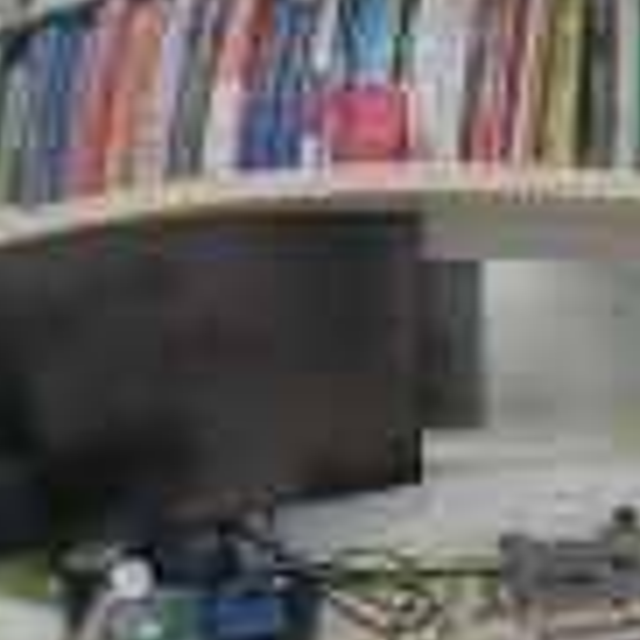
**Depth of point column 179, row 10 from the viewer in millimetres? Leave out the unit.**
573

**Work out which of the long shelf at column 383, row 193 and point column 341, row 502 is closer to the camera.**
long shelf at column 383, row 193

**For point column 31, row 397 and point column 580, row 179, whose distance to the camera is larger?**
point column 31, row 397

